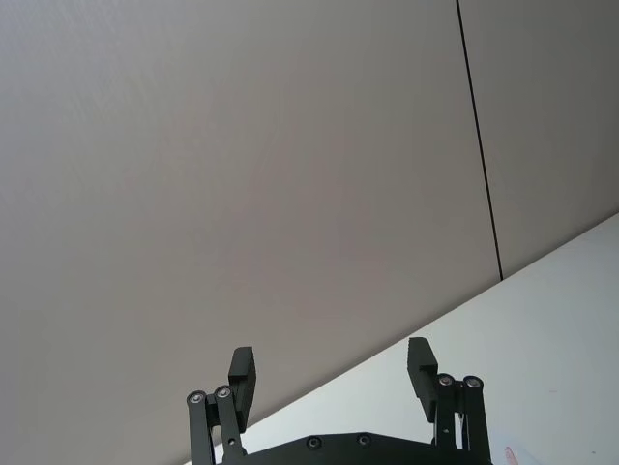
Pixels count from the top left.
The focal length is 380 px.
[request] Is the camera more than 59 cm away from pixel column 169, row 46? Write 1 for yes and 0 for no.
[reply] 0
[request] Which of the two, pixel column 615, row 113 or pixel column 368, row 18, is further from the camera?
[reply] pixel column 615, row 113
[request] Order the white table @ column 551, row 320 and pixel column 391, row 435 by distance to the camera: which is closest?
[reply] pixel column 391, row 435
[request] I need to know: is pixel column 160, row 192 over 17 cm from the camera? Write 1 for yes and 0 for no.
[reply] 1
